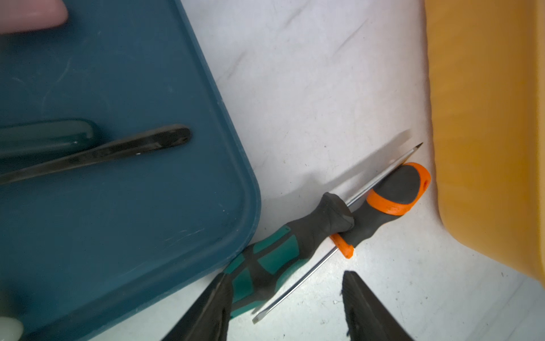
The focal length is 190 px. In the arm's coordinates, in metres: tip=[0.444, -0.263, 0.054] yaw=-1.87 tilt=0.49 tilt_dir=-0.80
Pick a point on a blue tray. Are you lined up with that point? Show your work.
Blue tray: at (118, 207)
Where the gripper would land: (278, 270)
Offset right in the picture ≈ -0.085 m
Offset up in the picture ≈ 0.031 m
Picture right, in the arm's axes = (cos(yaw), sin(yaw)) = (cos(-1.87), sin(-1.87)) = (-0.295, -0.956)
Picture up, in the arm's axes = (-sin(yaw), cos(yaw)) = (0.956, -0.295)
Move = offset right * picture right + offset up * picture up = -0.085 * (-0.295, -0.956) + 0.031 * (0.956, -0.295) = (0.055, 0.072) m
Goal = tip + move = (0.444, -0.263) + (0.055, 0.072) = (0.499, -0.191) m
Length of the move = sqrt(0.055^2 + 0.072^2) = 0.091 m
Lined up (within 0.02 m)? 0.091 >= 0.02, so no
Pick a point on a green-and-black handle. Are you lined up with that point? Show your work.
Green-and-black handle: at (280, 259)
Where the gripper would land: (278, 270)
Offset right in the picture ≈ 0.002 m
Offset up in the picture ≈ 0.005 m
Picture right, in the arm's axes = (cos(yaw), sin(yaw)) = (cos(-1.87), sin(-1.87)) = (-0.295, -0.956)
Picture up, in the arm's axes = (-sin(yaw), cos(yaw)) = (0.956, -0.295)
Move = offset right * picture right + offset up * picture up = 0.002 * (-0.295, -0.956) + 0.005 * (0.956, -0.295) = (0.004, -0.003) m
Goal = tip + move = (0.444, -0.263) + (0.004, -0.003) = (0.448, -0.266) m
Length of the move = sqrt(0.004^2 + (-0.003)^2) = 0.005 m
Lined up (within 0.02 m)? 0.005 < 0.02, so yes
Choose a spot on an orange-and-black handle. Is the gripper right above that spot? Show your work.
Orange-and-black handle: at (395, 192)
Where the gripper would land: (278, 270)
Offset right in the picture ≈ 0.078 m
Offset up in the picture ≈ 0.037 m
Picture right, in the arm's axes = (cos(yaw), sin(yaw)) = (cos(-1.87), sin(-1.87)) = (-0.295, -0.956)
Picture up, in the arm's axes = (-sin(yaw), cos(yaw)) = (0.956, -0.295)
Move = offset right * picture right + offset up * picture up = 0.078 * (-0.295, -0.956) + 0.037 * (0.956, -0.295) = (0.012, -0.085) m
Goal = tip + move = (0.444, -0.263) + (0.012, -0.085) = (0.456, -0.348) m
Length of the move = sqrt(0.012^2 + (-0.085)^2) = 0.086 m
Lined up (within 0.02 m)? 0.086 >= 0.02, so no
